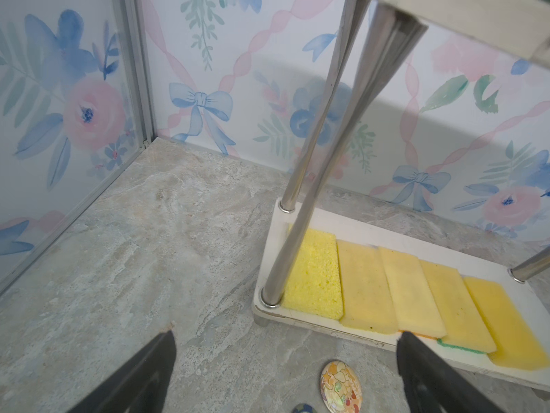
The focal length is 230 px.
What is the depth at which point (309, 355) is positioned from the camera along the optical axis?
12.15 inches

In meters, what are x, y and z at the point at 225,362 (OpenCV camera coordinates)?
(-0.060, 0.180, 0.285)

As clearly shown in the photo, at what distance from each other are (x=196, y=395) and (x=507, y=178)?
30.61 inches

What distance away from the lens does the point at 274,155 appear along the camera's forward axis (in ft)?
1.956

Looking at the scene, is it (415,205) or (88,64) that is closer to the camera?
(88,64)

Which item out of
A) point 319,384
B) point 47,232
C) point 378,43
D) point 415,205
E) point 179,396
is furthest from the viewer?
point 415,205

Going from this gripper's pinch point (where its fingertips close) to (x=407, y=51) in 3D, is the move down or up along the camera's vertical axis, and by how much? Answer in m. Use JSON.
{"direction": "up", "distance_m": 0.118}

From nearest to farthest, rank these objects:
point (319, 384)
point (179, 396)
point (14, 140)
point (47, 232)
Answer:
point (179, 396) → point (319, 384) → point (14, 140) → point (47, 232)

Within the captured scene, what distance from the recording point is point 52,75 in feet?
1.144

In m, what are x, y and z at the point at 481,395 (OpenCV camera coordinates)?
(0.056, 0.048, 0.058)

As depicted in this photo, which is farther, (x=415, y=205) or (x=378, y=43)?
(x=415, y=205)

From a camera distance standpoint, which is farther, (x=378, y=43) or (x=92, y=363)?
(x=92, y=363)

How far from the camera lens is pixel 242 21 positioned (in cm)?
43.9

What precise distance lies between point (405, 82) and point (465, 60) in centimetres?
10.6

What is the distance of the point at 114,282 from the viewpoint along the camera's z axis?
0.322 meters

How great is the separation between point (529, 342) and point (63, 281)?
2.039 feet

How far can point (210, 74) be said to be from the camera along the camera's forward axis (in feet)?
1.642

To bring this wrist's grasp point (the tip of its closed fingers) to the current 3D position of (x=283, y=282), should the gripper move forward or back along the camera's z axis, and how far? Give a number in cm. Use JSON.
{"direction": "forward", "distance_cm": 15.0}

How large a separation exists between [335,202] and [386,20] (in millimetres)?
469

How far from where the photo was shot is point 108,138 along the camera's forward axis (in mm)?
485

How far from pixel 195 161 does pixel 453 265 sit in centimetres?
55.5

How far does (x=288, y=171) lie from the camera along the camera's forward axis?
2.029ft

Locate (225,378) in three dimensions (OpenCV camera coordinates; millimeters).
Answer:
(-59, 192, 274)

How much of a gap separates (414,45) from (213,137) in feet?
1.767

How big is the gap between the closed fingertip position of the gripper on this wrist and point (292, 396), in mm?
245

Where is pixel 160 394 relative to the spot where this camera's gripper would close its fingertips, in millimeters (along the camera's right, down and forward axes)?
(-45, 10, -9)

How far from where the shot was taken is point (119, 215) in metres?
0.395
